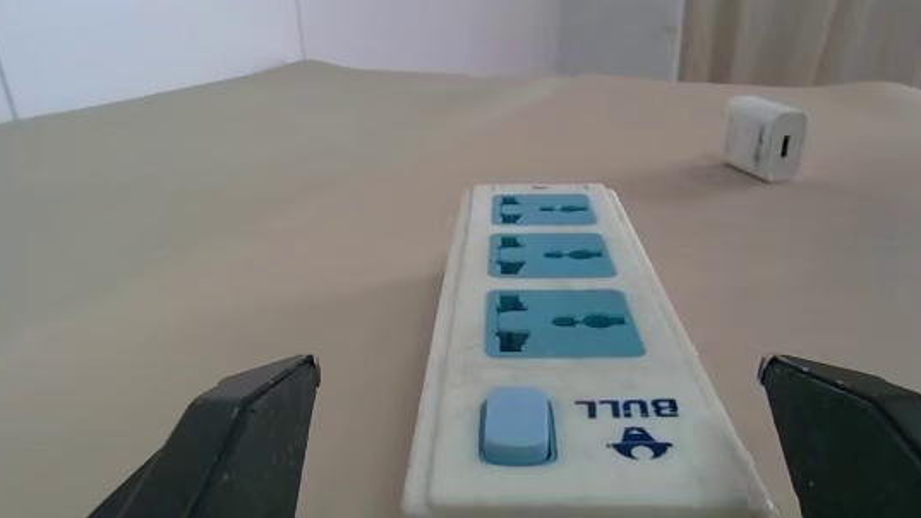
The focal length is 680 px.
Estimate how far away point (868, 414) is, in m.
0.076
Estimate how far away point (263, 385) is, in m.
0.085
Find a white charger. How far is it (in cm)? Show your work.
Pixel: (765, 138)
Edges: (724, 131), (804, 147)
Size in the image = √((804 − 724)² + (147 − 131)²) = 82 px
Actual size ≈ 4.3 cm
Distance from the camera = focal length × actual size ÷ size in the image = 680 × 4.3 ÷ 82 = 35.7 cm
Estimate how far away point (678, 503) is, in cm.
9.6
